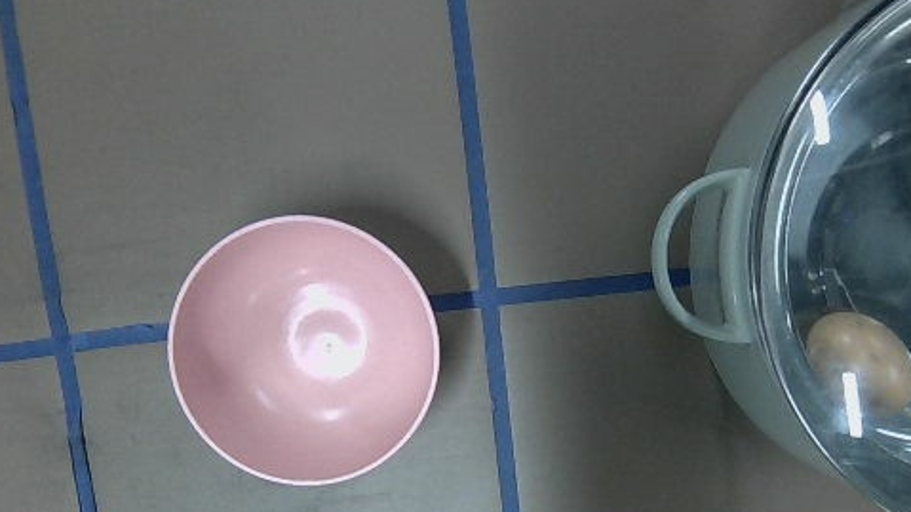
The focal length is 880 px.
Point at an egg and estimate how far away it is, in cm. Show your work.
Pixel: (852, 343)
Edges: (819, 320), (905, 406)
Size in the image = sqrt((905 - 819)^2 + (406 - 320)^2) = 122 px
Actual size ≈ 5.7 cm
Distance = focal length * actual size / size in the image = 880 * 5.7 / 122 = 41.1 cm
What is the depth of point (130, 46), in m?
0.473
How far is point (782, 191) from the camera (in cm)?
35.2
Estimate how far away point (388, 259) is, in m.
0.438
